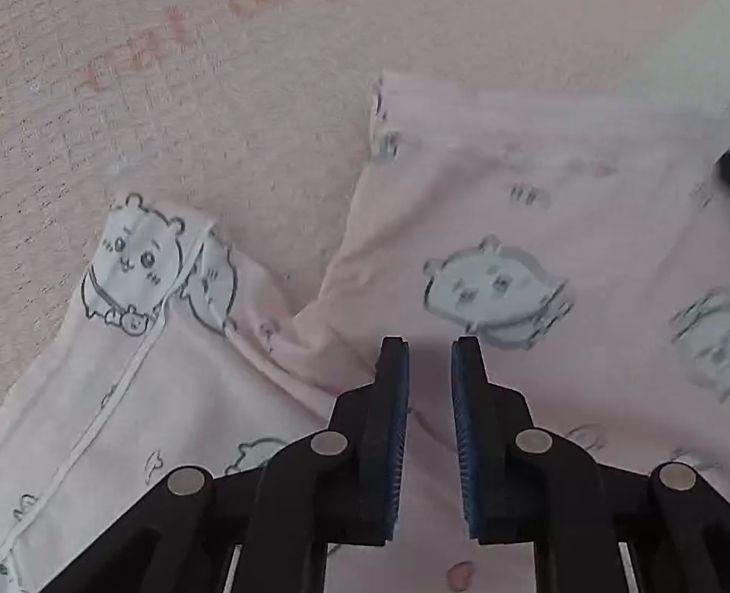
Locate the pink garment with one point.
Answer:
(588, 274)

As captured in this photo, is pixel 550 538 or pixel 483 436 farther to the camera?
pixel 483 436

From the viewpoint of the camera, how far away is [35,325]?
13.0cm

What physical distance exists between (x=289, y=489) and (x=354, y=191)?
0.10 m

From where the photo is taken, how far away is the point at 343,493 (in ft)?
0.25

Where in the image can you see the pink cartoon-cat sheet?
(207, 30)

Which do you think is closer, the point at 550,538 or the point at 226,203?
the point at 550,538

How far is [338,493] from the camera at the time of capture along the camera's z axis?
0.08m

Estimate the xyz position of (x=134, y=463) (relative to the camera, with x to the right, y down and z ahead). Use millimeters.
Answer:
(-72, 53, 126)

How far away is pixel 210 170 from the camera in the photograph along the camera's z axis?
13.7cm

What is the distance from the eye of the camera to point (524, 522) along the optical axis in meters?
0.07

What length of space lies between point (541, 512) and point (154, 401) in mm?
110

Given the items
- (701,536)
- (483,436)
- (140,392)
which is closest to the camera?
(701,536)

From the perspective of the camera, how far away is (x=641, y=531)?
66 mm

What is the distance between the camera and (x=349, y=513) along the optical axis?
0.241 feet

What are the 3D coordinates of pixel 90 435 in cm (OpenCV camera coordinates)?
(-8.9, 4.7, 12.7)

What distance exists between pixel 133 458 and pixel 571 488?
0.12 metres

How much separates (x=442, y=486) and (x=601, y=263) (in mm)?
93

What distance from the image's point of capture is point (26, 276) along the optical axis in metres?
0.13
